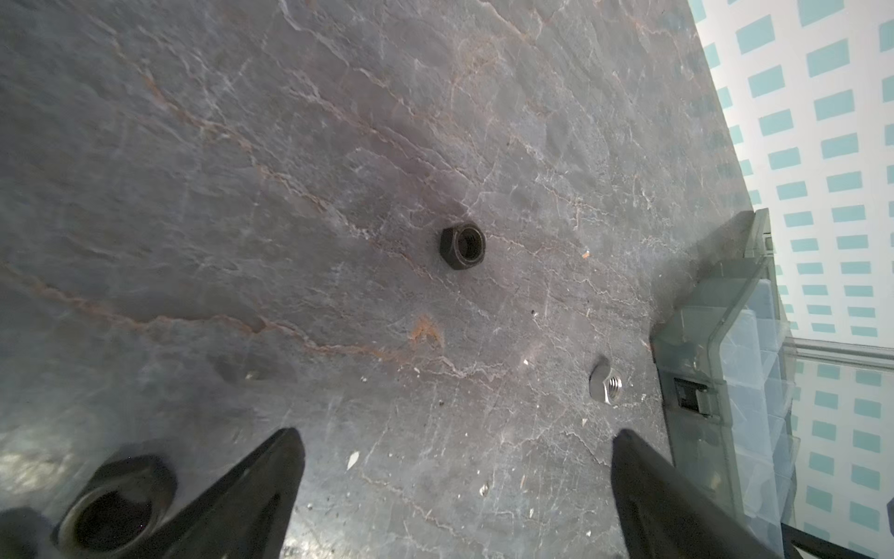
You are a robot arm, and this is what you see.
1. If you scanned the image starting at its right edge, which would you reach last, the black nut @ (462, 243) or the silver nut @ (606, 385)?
The black nut
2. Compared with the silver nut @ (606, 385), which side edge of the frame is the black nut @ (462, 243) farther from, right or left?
Right
